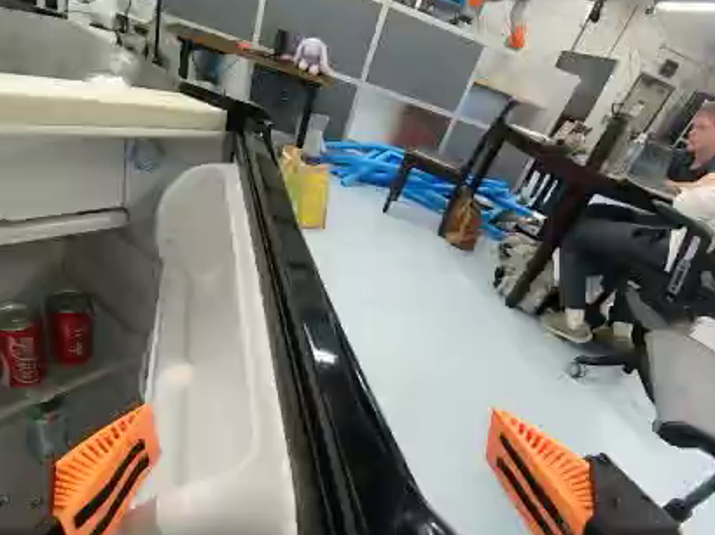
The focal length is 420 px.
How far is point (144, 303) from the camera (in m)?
0.655
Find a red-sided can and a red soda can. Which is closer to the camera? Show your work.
Red-sided can: at (70, 322), depth: about 57.6 cm
Red soda can: at (16, 331), depth: about 51.5 cm
Depths: 51.5 < 57.6
Answer: red soda can
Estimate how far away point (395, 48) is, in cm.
317.2
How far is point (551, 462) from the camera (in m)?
0.139
